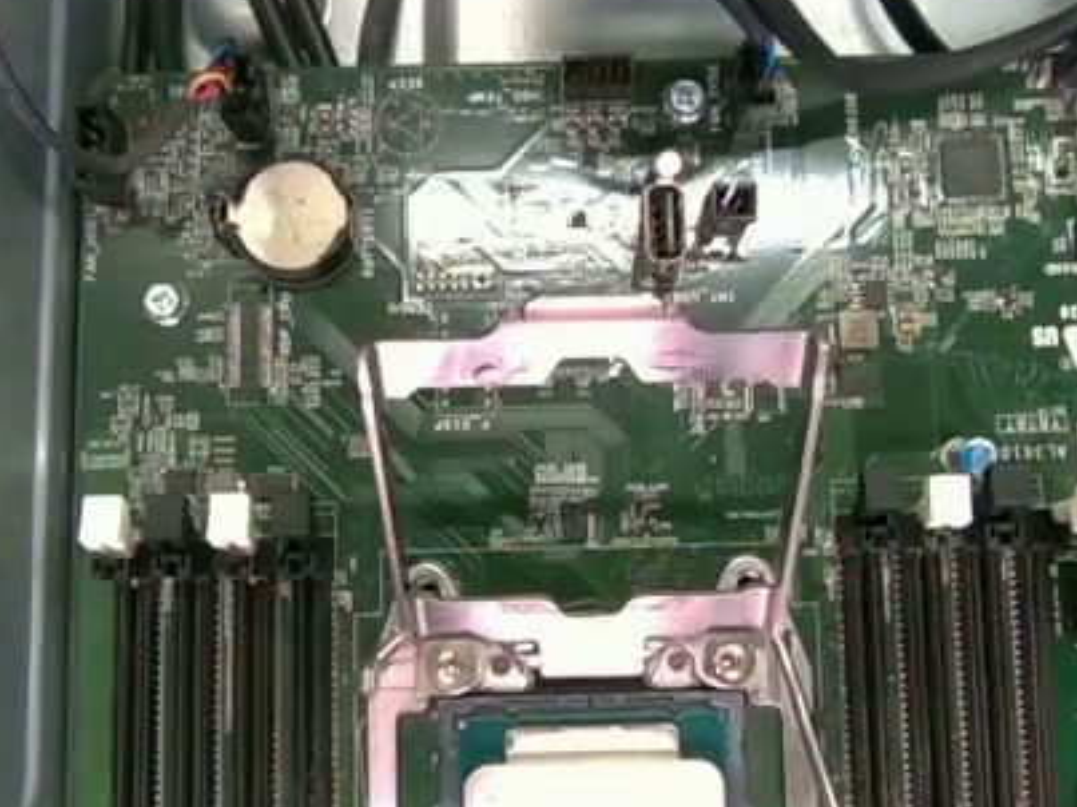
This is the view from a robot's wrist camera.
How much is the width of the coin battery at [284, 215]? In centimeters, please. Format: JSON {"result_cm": 2.2}
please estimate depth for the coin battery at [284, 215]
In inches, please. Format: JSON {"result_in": 7.3}
